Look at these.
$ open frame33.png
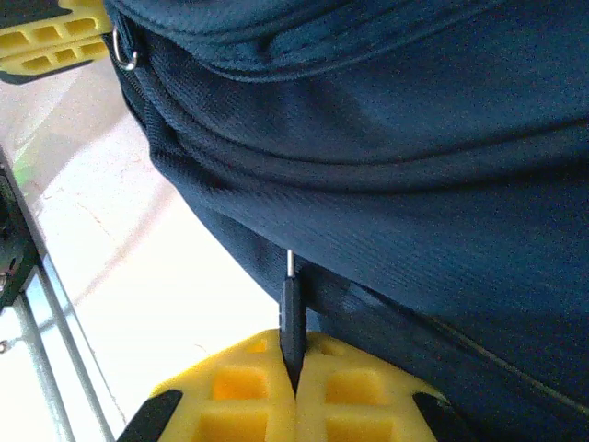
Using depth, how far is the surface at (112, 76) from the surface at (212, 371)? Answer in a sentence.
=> The real-world distance between the surface at (112, 76) and the surface at (212, 371) is approximately 26.4 cm.
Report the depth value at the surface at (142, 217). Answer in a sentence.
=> The photo places the surface at (142, 217) at a depth of 21.2 cm.
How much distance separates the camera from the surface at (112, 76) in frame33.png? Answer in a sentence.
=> In camera coordinates, the surface at (112, 76) in frame33.png has a depth of 26.4 cm.
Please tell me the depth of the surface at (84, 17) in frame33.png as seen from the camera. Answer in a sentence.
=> Measured from the camera, the surface at (84, 17) in frame33.png is 12.8 cm away.
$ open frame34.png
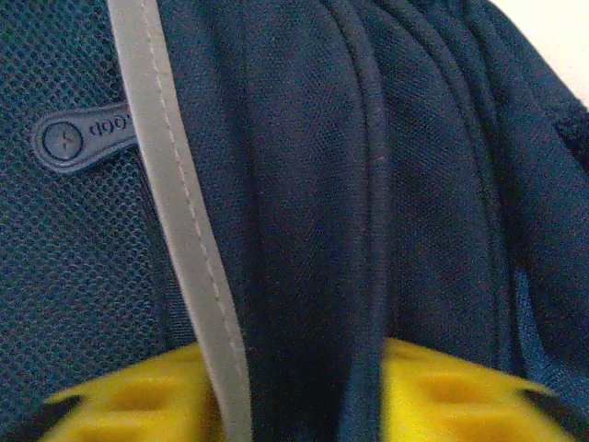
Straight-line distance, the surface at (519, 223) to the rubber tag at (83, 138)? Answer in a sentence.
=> The rubber tag at (83, 138) lies at a distance from the surface at (519, 223) of about 12.2 cm.
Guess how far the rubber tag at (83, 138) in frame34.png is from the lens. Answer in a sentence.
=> The z-distance from the camera to the rubber tag at (83, 138) in frame34.png is 9.3 cm.
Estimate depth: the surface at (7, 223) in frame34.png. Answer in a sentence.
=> Looking through the camera, the surface at (7, 223) in frame34.png is about 9.1 cm away.
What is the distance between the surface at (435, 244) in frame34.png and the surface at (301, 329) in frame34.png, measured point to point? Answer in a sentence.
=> Going straight from the surface at (435, 244) in frame34.png to the surface at (301, 329) in frame34.png covers 4.4 cm.
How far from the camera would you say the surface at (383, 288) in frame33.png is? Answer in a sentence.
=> Looking through the camera, the surface at (383, 288) in frame33.png is about 8.1 cm away.
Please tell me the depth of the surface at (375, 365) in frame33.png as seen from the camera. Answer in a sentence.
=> From where the picture was taken, the surface at (375, 365) in frame33.png is about 7.2 cm away.
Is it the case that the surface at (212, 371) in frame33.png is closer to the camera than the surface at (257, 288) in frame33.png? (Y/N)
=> Y
